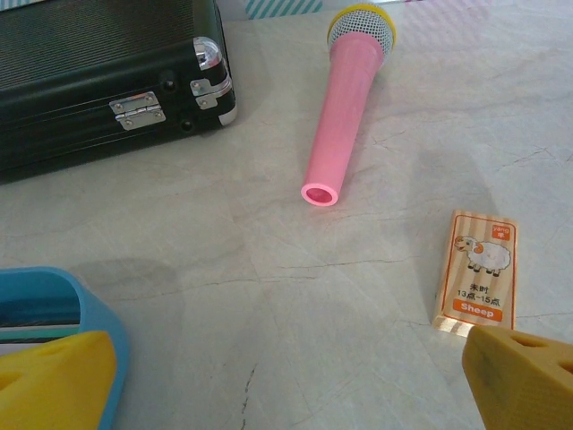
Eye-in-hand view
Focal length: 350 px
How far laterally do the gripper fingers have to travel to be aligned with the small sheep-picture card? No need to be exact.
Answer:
right 8 centimeters
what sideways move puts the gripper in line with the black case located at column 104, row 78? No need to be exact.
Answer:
left 12 centimeters
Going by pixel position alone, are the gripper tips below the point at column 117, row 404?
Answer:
no
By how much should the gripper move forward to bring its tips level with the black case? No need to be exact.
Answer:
17 centimeters
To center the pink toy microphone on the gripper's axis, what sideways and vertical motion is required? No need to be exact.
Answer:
right 6 centimeters / up 8 centimeters
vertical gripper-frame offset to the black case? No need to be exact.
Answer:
up 5 centimeters
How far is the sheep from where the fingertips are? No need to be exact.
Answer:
11 centimeters
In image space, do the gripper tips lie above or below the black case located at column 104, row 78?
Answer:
below
